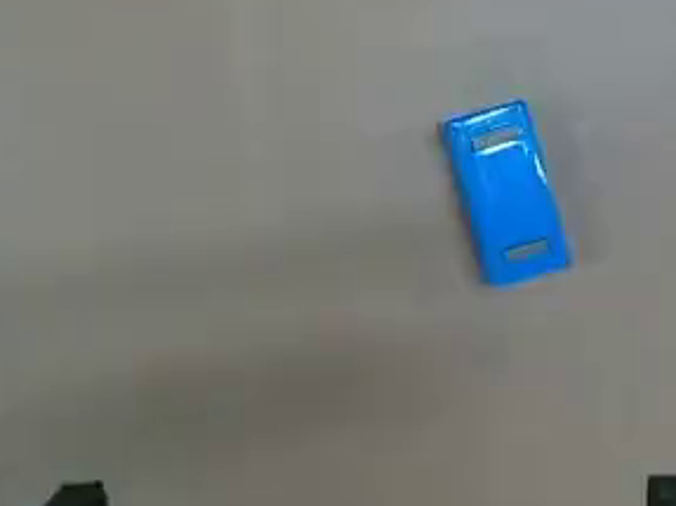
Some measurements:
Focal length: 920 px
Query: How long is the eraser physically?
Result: 4.3 in
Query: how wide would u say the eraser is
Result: 2.2 in
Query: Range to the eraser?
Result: 22.1 in
